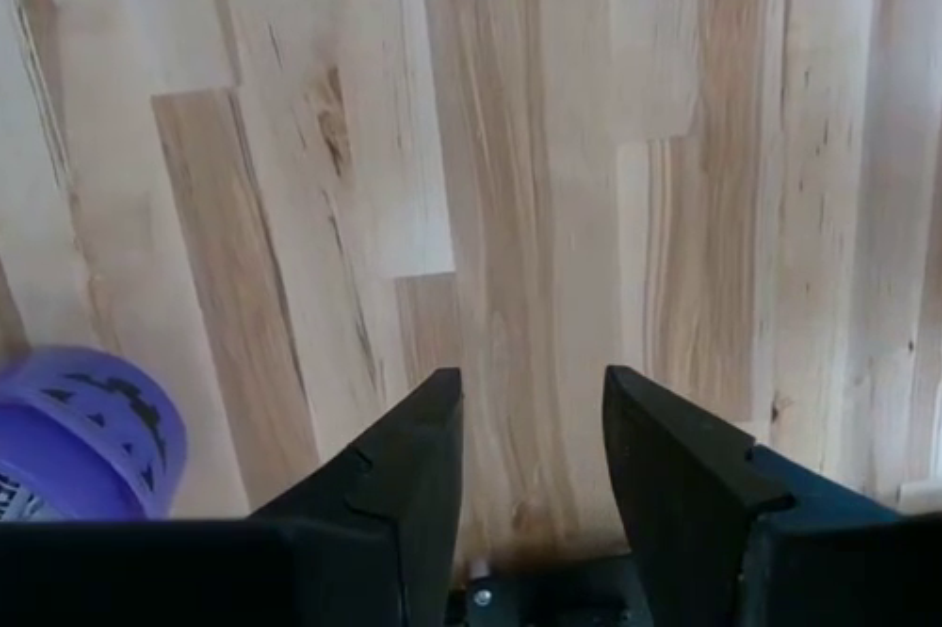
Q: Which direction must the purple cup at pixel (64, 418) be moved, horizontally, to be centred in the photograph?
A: right
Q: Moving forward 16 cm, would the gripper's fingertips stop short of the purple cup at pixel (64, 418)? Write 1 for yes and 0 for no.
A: 0
